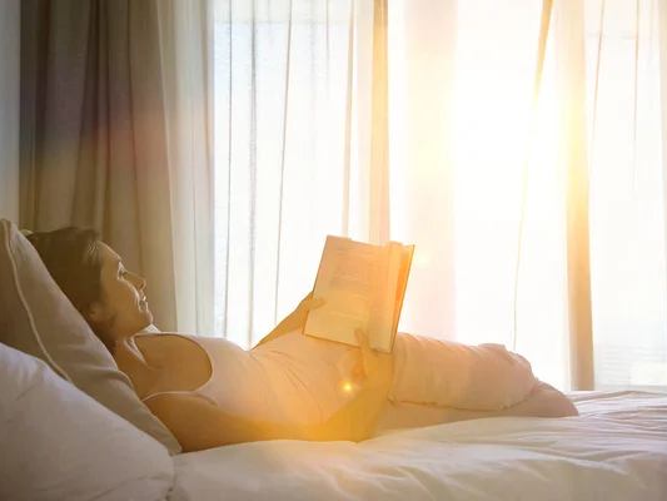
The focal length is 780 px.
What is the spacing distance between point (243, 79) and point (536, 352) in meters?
1.57

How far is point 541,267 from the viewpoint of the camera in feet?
10.2

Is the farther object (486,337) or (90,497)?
(486,337)

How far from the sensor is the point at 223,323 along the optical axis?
294 cm

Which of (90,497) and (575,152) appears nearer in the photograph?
(90,497)

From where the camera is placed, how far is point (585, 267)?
3085mm

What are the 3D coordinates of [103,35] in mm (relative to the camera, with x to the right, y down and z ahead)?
(-828, -771, 2810)

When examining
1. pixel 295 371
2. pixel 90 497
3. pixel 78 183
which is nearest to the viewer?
pixel 90 497

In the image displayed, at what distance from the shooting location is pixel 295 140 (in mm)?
2978

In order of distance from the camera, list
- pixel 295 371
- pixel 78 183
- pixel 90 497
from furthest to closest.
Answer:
pixel 78 183, pixel 295 371, pixel 90 497

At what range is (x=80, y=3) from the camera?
2.80 m

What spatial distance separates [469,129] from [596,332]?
0.95 m

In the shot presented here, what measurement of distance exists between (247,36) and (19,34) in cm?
83

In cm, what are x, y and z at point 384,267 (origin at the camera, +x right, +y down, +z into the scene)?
(12, 4, 178)

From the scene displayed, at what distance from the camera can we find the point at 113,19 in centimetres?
280

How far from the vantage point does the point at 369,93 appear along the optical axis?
3016 millimetres

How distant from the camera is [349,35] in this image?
297cm

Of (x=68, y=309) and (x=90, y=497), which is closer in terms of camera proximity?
(x=90, y=497)

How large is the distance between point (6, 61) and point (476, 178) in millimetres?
1767

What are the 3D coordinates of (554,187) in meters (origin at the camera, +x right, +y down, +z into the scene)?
(0.89, -0.25, 3.14)

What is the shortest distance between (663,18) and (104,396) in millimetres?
2737

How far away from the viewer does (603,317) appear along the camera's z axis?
3.10 meters

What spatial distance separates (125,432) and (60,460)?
0.14m
